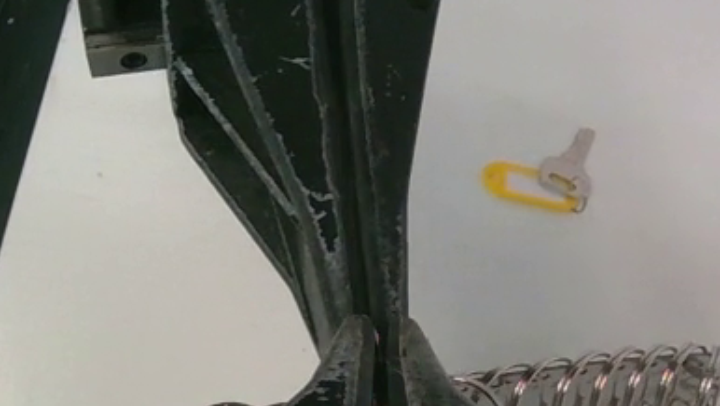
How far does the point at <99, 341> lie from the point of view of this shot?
304 mm.
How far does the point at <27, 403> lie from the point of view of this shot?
285 mm.
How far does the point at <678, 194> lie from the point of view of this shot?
402 mm.
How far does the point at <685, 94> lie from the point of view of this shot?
450 mm.
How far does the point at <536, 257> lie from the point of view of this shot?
363 mm.
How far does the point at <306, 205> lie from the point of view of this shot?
145 mm.
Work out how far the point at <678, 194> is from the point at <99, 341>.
284 mm.
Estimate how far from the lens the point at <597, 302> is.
354 mm.
